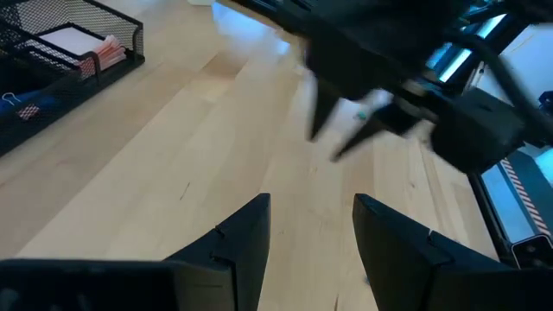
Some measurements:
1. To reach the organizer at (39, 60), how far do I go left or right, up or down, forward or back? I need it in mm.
left by 252 millimetres; up by 53 millimetres; forward by 197 millimetres
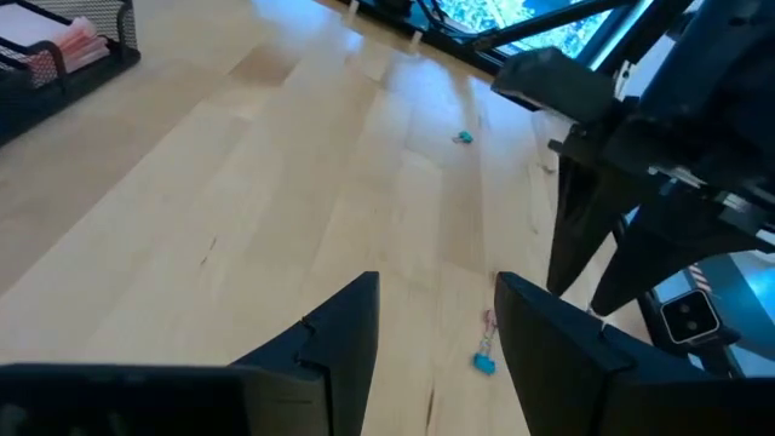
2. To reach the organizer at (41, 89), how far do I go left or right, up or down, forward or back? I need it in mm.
left by 241 millimetres; up by 51 millimetres; forward by 173 millimetres
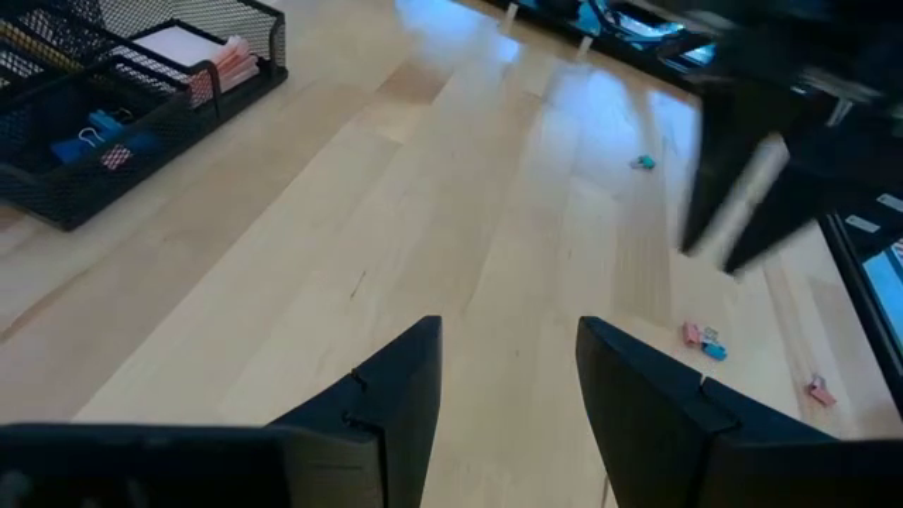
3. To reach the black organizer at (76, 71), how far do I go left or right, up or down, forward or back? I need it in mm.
left by 228 millimetres; up by 68 millimetres; forward by 182 millimetres
